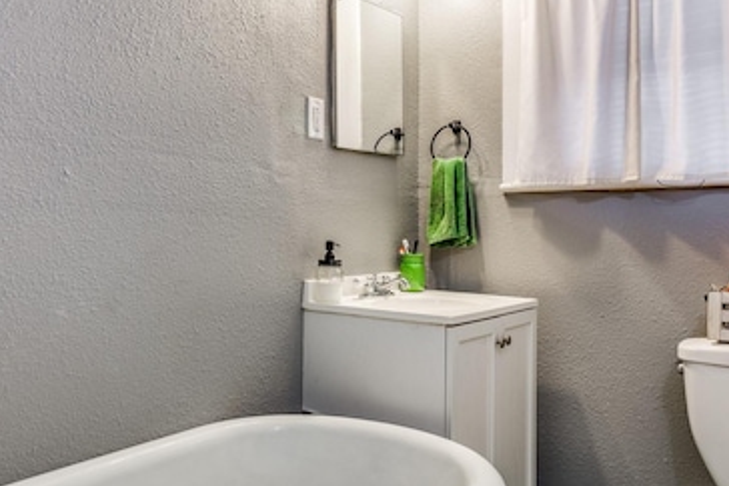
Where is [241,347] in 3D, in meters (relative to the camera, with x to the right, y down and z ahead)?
(-0.37, 0.31, 1.76)

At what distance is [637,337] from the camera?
204cm

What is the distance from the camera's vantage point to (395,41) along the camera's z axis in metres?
2.34

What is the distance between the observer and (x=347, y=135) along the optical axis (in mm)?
2129

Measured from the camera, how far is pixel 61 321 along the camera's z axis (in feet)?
4.33

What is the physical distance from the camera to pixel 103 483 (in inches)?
47.9

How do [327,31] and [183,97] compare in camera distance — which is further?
[327,31]

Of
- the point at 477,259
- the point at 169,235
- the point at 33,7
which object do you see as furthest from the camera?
the point at 477,259

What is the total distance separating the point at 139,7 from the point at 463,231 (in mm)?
1312

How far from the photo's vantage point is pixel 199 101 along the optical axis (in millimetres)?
1640

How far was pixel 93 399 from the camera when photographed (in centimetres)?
138

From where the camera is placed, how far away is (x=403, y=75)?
2395mm

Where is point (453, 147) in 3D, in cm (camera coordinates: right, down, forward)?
(33, -37, 240)

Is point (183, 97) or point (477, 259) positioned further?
point (477, 259)

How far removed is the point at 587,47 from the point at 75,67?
158cm

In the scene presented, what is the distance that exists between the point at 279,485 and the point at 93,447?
47cm

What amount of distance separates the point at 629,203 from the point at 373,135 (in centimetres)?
88

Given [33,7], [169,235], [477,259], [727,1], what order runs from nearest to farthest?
1. [33,7]
2. [169,235]
3. [727,1]
4. [477,259]

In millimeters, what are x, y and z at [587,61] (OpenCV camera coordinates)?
(714, -589, 2083)

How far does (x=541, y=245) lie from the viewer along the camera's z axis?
2.20 metres

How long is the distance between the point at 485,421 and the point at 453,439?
0.67 ft

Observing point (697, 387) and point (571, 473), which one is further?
point (571, 473)

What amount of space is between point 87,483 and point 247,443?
16.7 inches
